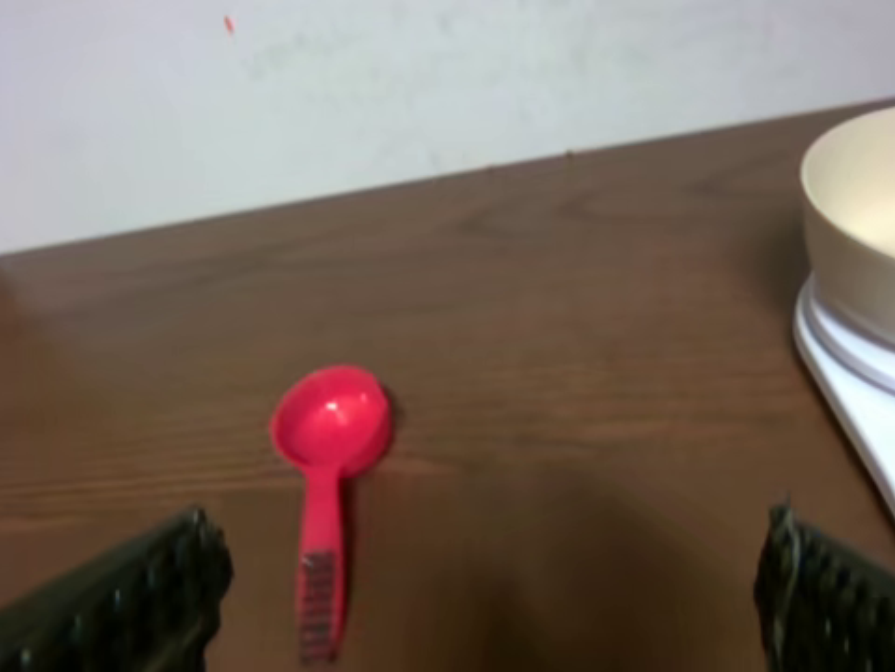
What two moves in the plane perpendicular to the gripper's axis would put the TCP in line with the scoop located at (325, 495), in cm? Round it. 9 centimetres to the left, 14 centimetres down
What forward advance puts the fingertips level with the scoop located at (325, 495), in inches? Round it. Approximately 7 inches
